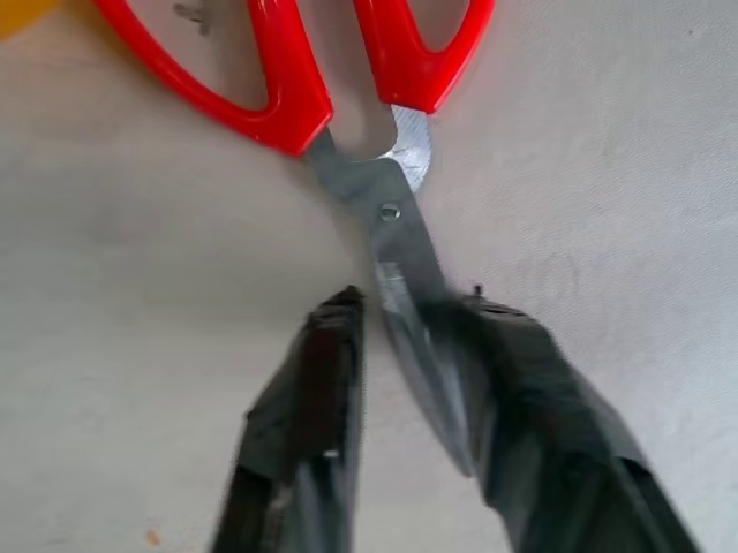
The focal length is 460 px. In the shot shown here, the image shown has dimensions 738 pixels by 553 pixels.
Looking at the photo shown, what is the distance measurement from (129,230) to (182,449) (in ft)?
0.178

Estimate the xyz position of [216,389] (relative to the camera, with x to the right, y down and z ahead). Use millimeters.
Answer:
(-35, 27, 107)

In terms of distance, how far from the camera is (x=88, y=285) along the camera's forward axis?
10.1 cm

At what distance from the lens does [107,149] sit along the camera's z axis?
0.309 ft

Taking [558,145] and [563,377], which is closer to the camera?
[563,377]

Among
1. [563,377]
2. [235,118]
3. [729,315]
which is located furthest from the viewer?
[729,315]

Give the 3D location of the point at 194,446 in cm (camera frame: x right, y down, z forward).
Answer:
(-4.1, 4.2, 11.0)

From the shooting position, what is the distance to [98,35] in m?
0.089

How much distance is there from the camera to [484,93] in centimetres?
9.6

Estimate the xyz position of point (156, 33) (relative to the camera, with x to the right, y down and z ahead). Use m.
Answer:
(-0.041, -0.048, 0.089)

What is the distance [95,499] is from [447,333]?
0.096 meters

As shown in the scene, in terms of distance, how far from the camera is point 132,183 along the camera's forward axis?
0.096m

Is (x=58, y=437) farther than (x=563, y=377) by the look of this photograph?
Yes

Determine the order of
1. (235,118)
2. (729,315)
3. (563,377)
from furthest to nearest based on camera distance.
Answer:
1. (729,315)
2. (235,118)
3. (563,377)

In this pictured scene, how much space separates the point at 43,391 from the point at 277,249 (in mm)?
66

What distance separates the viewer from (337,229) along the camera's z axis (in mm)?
99

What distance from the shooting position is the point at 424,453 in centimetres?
10.9

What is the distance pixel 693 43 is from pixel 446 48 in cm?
5.6

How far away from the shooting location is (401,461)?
0.353 feet

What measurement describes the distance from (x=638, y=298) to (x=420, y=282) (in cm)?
5.5

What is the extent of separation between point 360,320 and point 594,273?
0.058 meters

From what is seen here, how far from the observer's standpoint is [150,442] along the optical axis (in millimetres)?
109

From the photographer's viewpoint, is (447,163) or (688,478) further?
(688,478)
